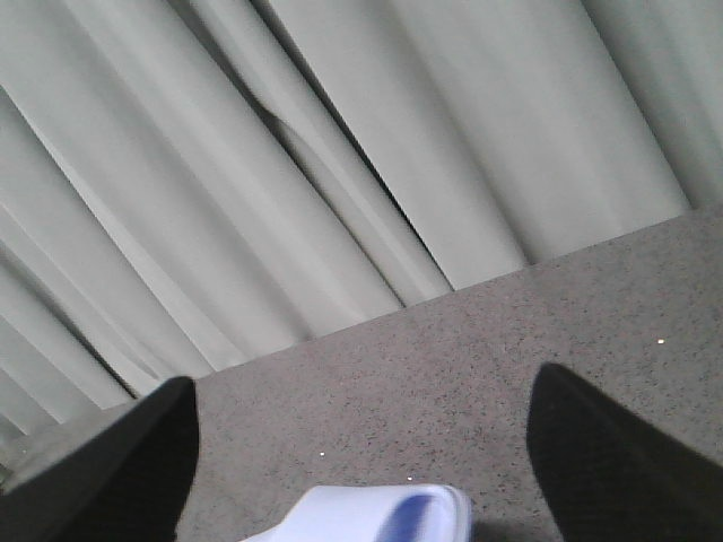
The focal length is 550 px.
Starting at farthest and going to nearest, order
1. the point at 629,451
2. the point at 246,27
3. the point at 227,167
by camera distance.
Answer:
the point at 227,167 > the point at 246,27 > the point at 629,451

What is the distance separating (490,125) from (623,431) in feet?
1.750

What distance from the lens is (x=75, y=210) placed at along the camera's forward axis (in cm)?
81.9

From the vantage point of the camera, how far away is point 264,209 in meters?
0.716

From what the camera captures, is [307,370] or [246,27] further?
[307,370]

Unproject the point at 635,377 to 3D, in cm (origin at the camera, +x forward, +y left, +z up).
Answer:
(40.8, -19.7, -8.7)

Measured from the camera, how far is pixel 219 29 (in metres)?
0.603

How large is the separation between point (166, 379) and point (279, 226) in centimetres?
40.4

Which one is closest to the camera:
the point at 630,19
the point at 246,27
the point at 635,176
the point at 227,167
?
the point at 630,19

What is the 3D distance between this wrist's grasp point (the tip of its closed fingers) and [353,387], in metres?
0.515

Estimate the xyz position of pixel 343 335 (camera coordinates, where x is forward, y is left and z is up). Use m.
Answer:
(0.742, 0.029, -0.103)

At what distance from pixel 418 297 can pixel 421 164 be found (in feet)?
0.606

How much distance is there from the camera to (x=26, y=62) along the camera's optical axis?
676mm

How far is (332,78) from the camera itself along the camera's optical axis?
570 mm

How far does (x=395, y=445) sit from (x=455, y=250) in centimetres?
24.2

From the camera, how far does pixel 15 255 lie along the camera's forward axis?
89.1 centimetres

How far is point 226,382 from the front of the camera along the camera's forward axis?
2.769 ft

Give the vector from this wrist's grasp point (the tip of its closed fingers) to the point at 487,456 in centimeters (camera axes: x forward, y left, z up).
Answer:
(30.7, -9.2, -11.9)

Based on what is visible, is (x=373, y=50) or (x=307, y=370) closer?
(x=373, y=50)

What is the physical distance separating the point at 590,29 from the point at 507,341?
11.39 inches

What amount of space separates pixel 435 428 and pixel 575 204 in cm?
27.9

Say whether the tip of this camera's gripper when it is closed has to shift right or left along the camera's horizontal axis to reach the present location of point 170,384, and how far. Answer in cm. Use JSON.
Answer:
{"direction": "left", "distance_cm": 3.9}

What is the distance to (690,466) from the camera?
7.5 centimetres

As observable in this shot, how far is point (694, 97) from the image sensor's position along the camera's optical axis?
499 mm

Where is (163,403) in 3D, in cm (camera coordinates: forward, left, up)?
(9.8, 3.6, -2.6)

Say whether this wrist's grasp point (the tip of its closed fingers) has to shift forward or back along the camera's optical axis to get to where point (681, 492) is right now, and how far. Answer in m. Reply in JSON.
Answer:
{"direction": "back", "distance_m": 0.049}

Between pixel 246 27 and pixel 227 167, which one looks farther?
pixel 227 167
